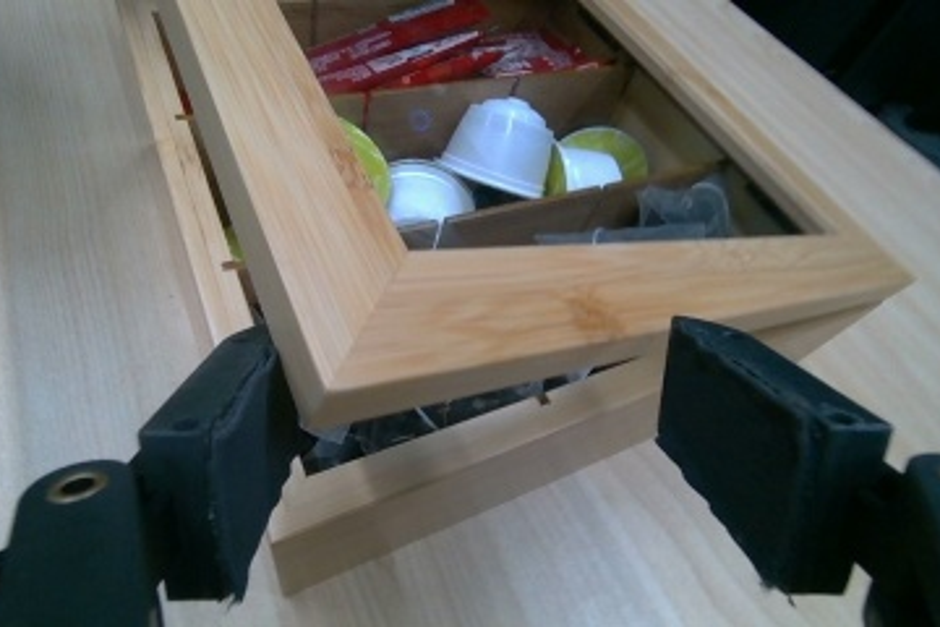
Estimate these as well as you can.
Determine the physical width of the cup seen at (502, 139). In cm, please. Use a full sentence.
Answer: The width across the cup seen at (502, 139) works out to 4.0 cm.
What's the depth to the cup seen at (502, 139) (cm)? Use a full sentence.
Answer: The range from the camera to the cup seen at (502, 139) is 22.7 cm.
